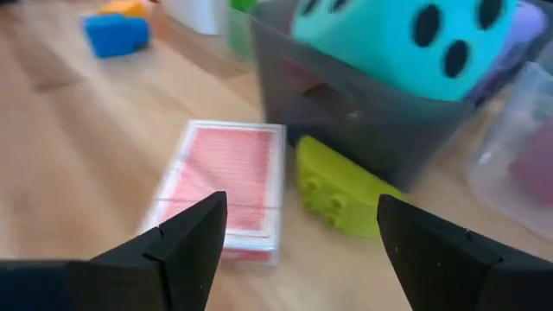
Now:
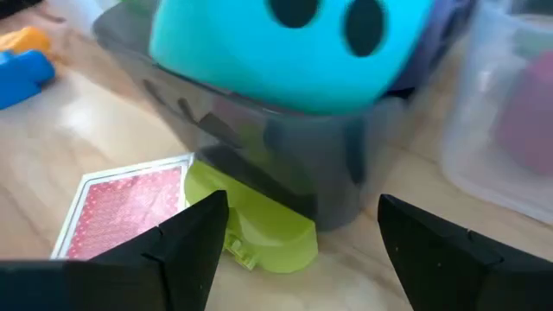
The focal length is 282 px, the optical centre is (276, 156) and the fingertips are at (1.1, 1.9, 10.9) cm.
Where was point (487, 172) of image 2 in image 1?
[503, 195]
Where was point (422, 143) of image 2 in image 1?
[452, 165]
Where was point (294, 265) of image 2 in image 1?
[370, 230]
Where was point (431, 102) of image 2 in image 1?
[464, 137]
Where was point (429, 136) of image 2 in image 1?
[459, 161]
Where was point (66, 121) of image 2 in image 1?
[156, 79]
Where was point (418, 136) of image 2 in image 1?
[450, 159]
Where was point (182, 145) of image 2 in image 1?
[263, 116]
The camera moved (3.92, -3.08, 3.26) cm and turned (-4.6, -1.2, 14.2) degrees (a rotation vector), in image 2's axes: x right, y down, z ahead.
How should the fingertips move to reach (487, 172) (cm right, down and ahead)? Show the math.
Same point in image 1: (503, 195)
Lens distortion: small
Without the rotation = (503, 195) rotated by (4.6, 1.2, -14.2) degrees = (513, 114)
Shift in y = 114 - 172 = -58 px
Pixels from centre = 114 - 156 = -42 px
Depth = (focal length * move down - pixels from centre * move ahead) / shift = (282 * (-3.08) - (-42) * 3.26) / (-58) = (-868.56 - (-136.92)) / (-58) = -731.64 / (-58) = 12.6 cm
Right of the camera = (x - centre x) * depth / focal length = (487 - 276) * 12.6 / 282 = 9.4 cm
Down from the camera = (y - centre y) * depth / focal length = (172 - 156) * 12.6 / 282 = 0.7 cm
Offset = (right, down, depth) - fingertips = (9.4, 0.7, 12.6) - (1.1, 1.9, 10.9) = (8.3, -1.2, 1.7) cm
If I closed now, would that point be between the fingertips? no
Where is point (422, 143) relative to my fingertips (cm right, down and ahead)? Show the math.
Same point in image 1: (452, 165)
Lens distortion: small
Without the rotation = (452, 165) rotated by (4.6, 1.2, -14.2) degrees = (455, 97)
Shift in y = 97 - 143 = -46 px
Pixels from centre = 97 - 156 = -59 px
Depth = (focal length * move down - pixels from centre * move ahead) / shift = (282 * (-3.08) - (-59) * 3.26) / (-46) = (-868.56 - (-192.34)) / (-46) = -676.22 / (-46) = 14.7 cm
Right of the camera = (x - centre x) * depth / focal length = (422 - 276) * 14.7 / 282 = 7.6 cm
Down from the camera = (y - centre y) * depth / focal length = (143 - 156) * 14.7 / 282 = -0.7 cm
Offset = (right, down, depth) - fingertips = (7.6, -0.7, 14.7) - (1.1, 1.9, 10.9) = (6.5, -2.6, 3.8) cm
If I closed now, would that point be between the fingertips? no
